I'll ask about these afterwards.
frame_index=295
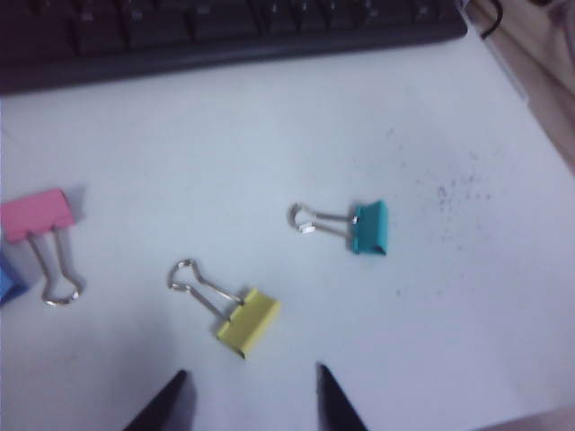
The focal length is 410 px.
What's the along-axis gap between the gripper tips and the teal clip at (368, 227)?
4.3 in from the fingertips.
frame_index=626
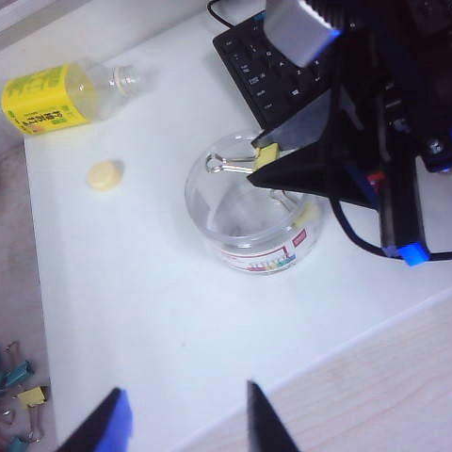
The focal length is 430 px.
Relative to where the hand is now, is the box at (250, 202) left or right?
From what I can see, right.
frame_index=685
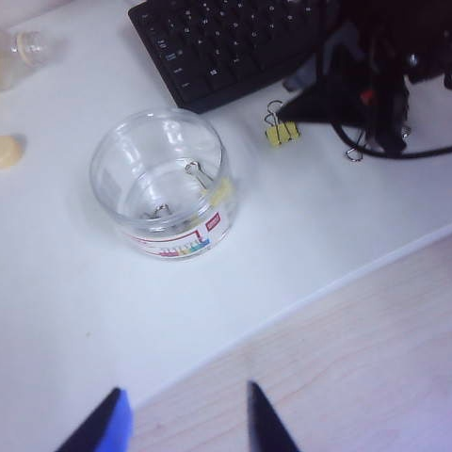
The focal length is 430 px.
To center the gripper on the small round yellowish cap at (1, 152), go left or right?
Confirmed: left.
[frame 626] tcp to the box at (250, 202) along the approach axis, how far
11.3 in ahead.
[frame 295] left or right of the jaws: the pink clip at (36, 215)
I'm going with left.
